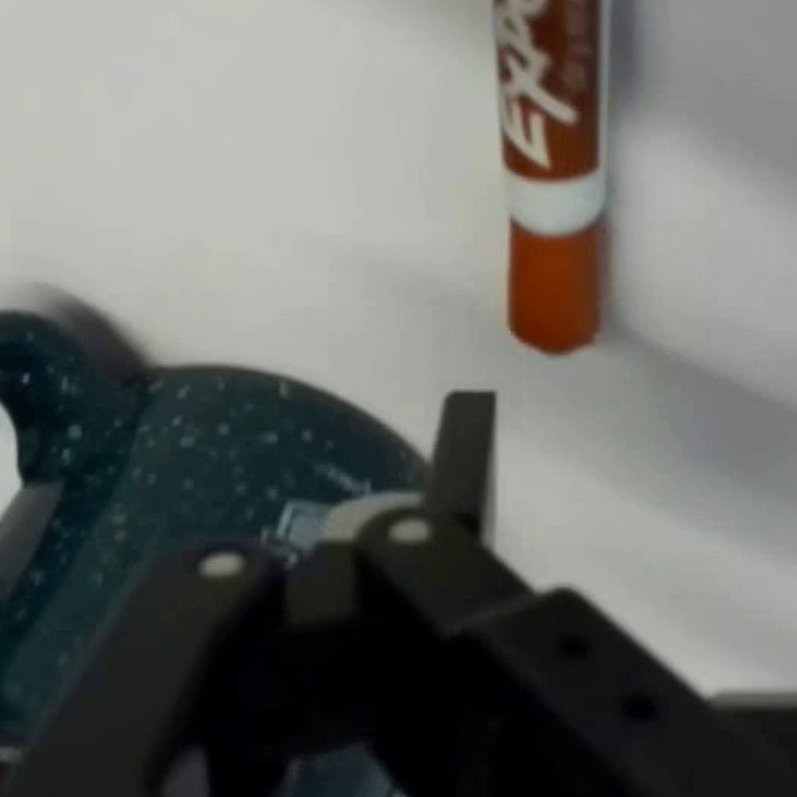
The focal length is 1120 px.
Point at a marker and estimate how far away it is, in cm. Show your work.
Pixel: (552, 29)
Endpoints: (496, 62), (605, 62)
Span in the image = 605 - 496 = 109 px
True span ≈ 1.6 cm
Depth = focal length * true span / span in the image = 1120 * 1.6 / 109 = 16.4 cm
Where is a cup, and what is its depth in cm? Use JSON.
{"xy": [233, 456], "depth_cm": 20.7}
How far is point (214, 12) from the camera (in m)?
0.183
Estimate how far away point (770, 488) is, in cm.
22.8
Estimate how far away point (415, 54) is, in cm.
18.2
